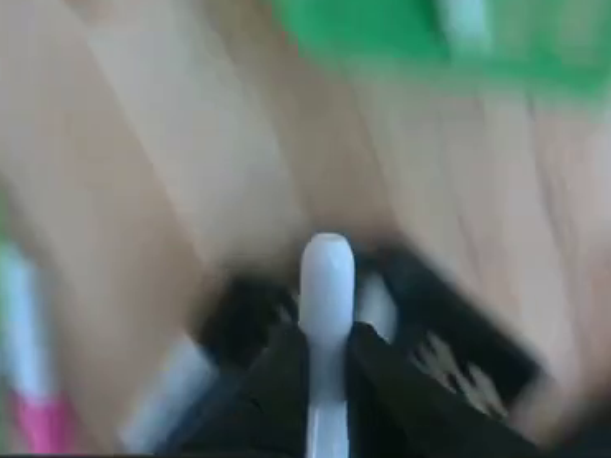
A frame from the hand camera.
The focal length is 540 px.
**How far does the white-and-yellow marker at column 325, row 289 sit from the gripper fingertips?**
Roughly 0.7 inches

